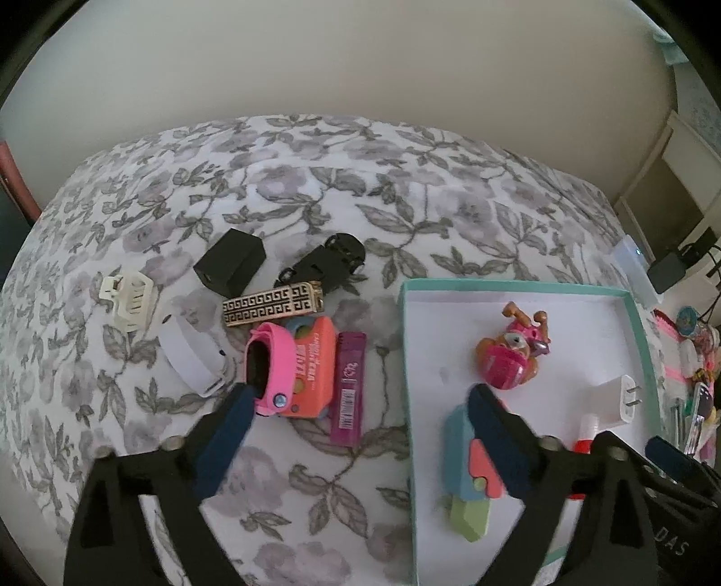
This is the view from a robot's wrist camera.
Which way should the white clip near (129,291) slide to reach the nearer side edge of the photo, right or left?

left

If a spotlight crossed the photo starting at the right edge, would it light the white clip after or before lighting the centre?

after

